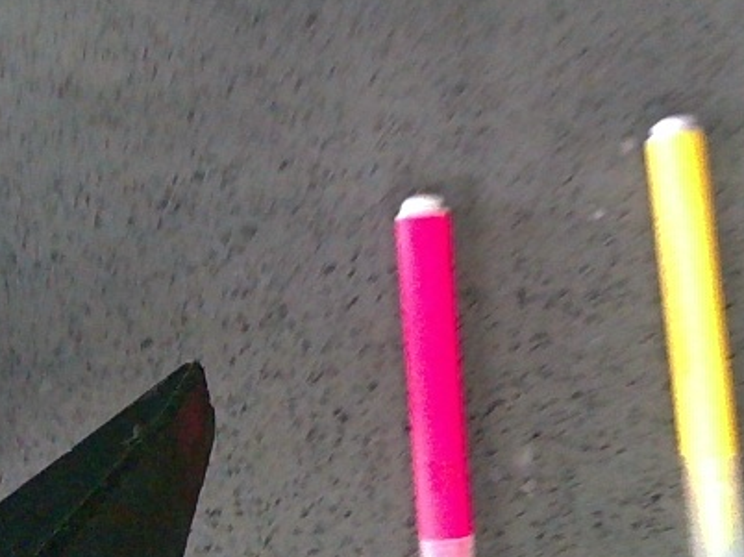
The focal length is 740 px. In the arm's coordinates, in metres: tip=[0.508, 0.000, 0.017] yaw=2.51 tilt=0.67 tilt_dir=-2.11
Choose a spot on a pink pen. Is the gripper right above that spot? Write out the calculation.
Pink pen: pixel (424, 219)
Spot straight below the gripper: (492, 355)
Error right in the picture ≈ -0.020 m
Error up in the picture ≈ 0.039 m
Picture right, in the arm's axes = (cos(yaw), sin(yaw)) = (cos(2.51), sin(2.51)) = (-0.807, 0.590)
Picture up, in the arm's axes = (-sin(yaw), cos(yaw)) = (-0.590, -0.807)
Move = error right · picture right + error up · picture up = -0.020 · (-0.807, 0.590) + 0.039 · (-0.590, -0.807) = (-0.007, -0.043) m
Target = tip + move = (0.508, 0.000) + (-0.007, -0.043) = (0.501, -0.043) m
Length of the move = √((-0.007)² + (-0.043)²) = 0.044 m
Lined up (within 0.02 m)? 0.044 ≥ 0.02, so no
